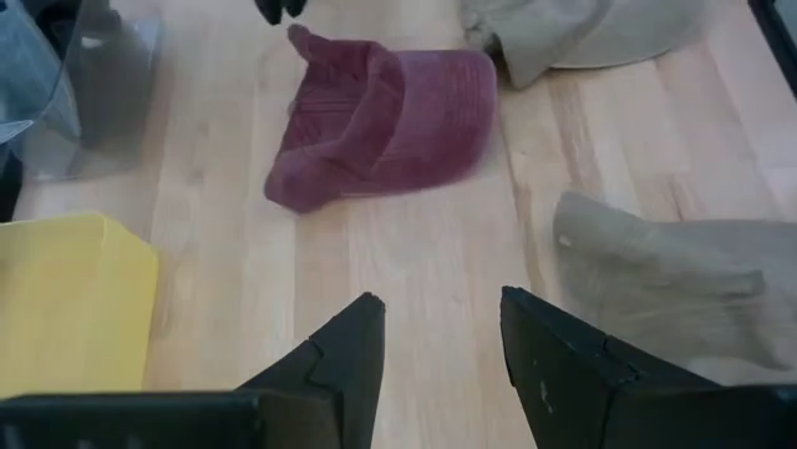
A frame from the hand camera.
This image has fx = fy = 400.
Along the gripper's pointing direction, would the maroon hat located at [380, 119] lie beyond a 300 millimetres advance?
nope
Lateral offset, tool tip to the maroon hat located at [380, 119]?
28 millimetres left
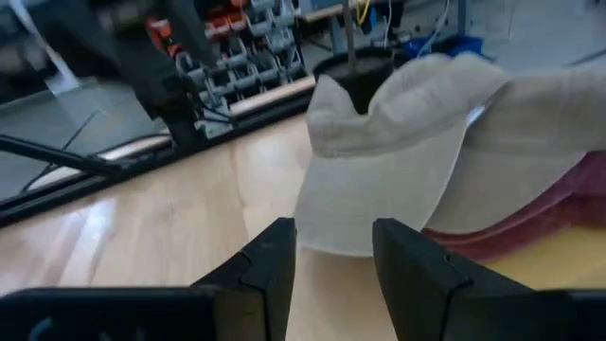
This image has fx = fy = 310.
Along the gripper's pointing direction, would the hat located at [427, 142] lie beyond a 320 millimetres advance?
nope
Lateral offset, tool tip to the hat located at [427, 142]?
82 millimetres right
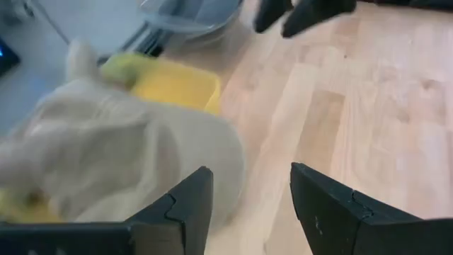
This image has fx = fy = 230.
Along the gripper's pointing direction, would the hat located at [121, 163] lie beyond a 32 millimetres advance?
yep
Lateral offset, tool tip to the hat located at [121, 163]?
100 millimetres left
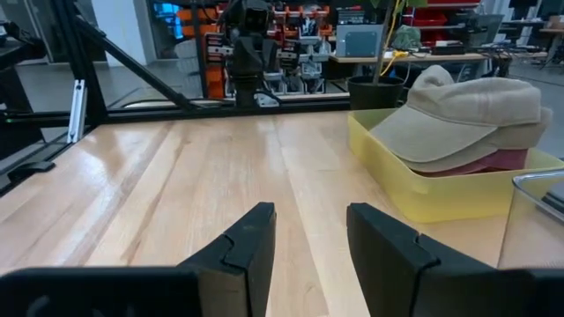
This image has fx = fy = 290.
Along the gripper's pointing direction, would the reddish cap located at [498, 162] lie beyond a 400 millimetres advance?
nope
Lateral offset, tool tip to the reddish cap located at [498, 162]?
269 millimetres right
